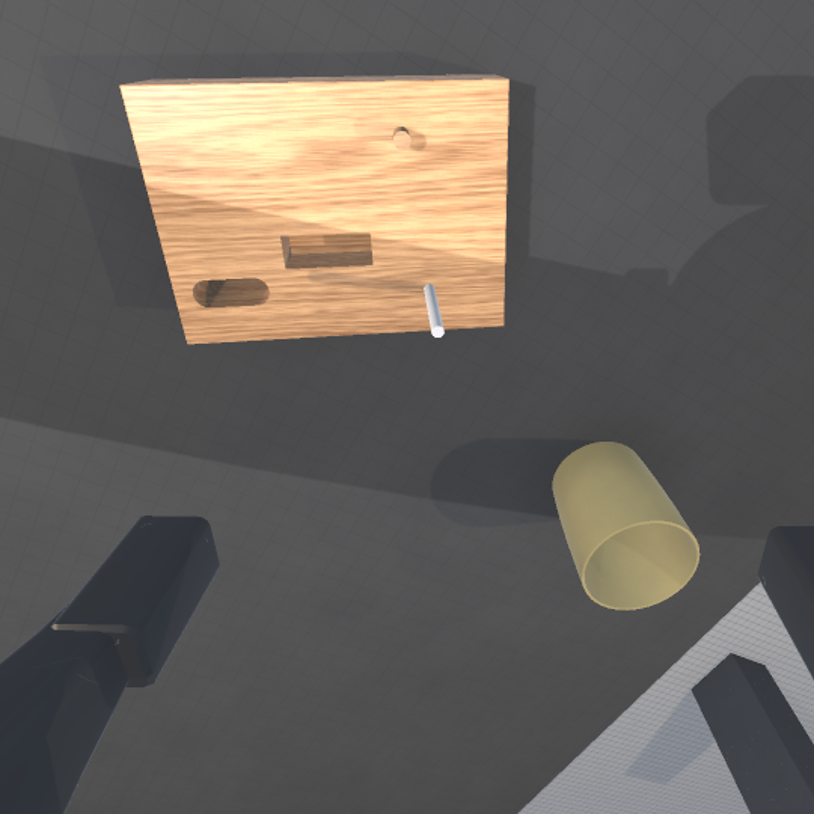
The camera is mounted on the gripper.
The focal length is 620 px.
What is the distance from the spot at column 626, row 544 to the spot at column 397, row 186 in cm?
25.7 cm.
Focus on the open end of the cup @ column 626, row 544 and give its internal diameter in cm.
6.2 cm.
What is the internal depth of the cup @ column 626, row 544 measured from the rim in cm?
7.1 cm.
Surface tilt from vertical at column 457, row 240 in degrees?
90°.
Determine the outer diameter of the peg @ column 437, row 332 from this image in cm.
0.5 cm.
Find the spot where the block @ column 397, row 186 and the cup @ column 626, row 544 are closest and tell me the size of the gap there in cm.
11.4 cm.
